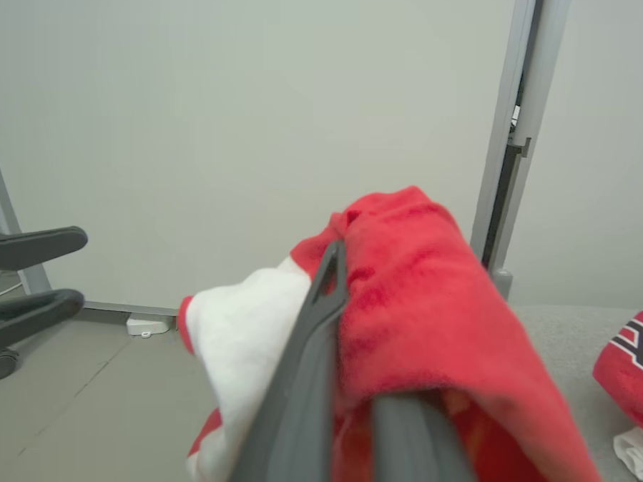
**What is the Euclidean distance between pixel [84, 379] and pixel [4, 259]?
a: 366 millimeters
b: 1631 millimeters
c: 773 millimeters
d: 3441 millimeters**
c: 773 millimeters

**Answer this for the image: pixel [4, 259] closer to the camera than pixel [624, 80]?
a: No
b: Yes**
b: Yes

**checking depth order, pixel [526, 171] or pixel [84, 379] nearer the camera?
a: pixel [526, 171]
b: pixel [84, 379]**
a: pixel [526, 171]

**How distant is pixel [624, 80] from pixel [526, 171]?
a: 196 millimeters
b: 371 millimeters**
a: 196 millimeters

**Tell me the distance from the viewpoint to pixel [531, 288].
a: 5417 millimeters
b: 1350 millimeters
c: 2704 millimeters
d: 674 millimeters**
d: 674 millimeters

**how far away is pixel [531, 288] from pixel [161, 280]
a: 6947 millimeters
b: 3366 millimeters
c: 1631 millimeters
d: 790 millimeters**
d: 790 millimeters

**How far back from the lens is pixel [497, 1]?
a: 481 millimeters
b: 252 millimeters**
a: 481 millimeters

**How far is pixel [161, 280] from where the picture was taken?
a: 810 millimeters
b: 479 millimeters**
a: 810 millimeters

